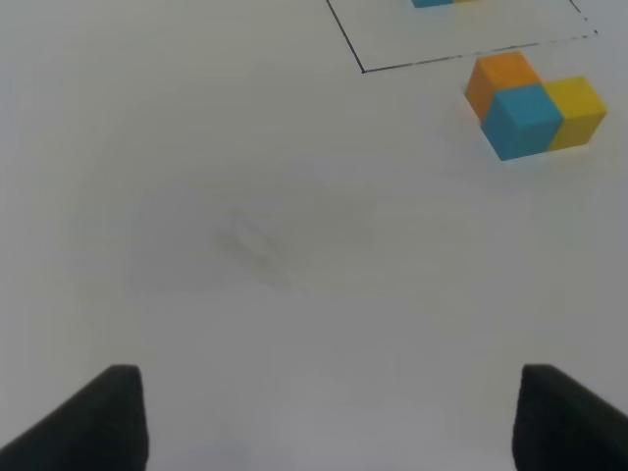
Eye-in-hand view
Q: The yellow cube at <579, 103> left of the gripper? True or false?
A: false
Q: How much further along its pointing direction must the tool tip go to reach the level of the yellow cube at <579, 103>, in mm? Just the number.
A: 357
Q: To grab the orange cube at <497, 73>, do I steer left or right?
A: right
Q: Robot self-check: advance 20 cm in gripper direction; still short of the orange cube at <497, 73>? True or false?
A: true
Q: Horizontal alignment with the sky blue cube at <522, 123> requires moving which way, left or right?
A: right
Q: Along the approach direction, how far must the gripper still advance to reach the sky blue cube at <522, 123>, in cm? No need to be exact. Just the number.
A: 34
